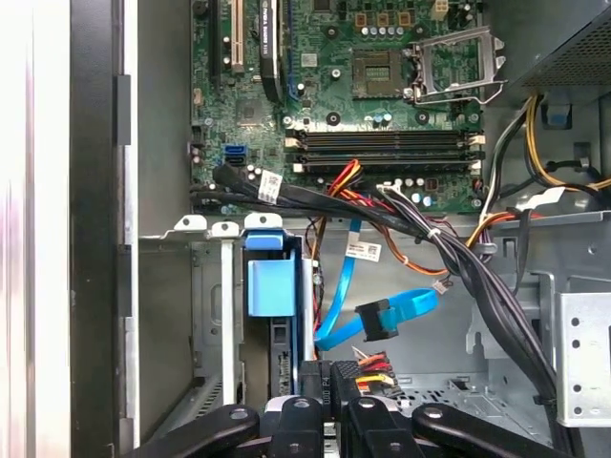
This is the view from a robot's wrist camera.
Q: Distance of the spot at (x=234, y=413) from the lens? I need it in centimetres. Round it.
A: I'd estimate 10 cm.
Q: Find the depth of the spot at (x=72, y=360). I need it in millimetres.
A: Depth: 160 mm.
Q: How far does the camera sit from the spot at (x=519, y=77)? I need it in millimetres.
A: 274 mm.
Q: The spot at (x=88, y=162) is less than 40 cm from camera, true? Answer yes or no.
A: Yes.
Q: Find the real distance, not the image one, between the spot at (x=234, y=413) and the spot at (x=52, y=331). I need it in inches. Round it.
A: It's about 12 in.
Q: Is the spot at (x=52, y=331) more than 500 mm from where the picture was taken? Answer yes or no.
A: No.
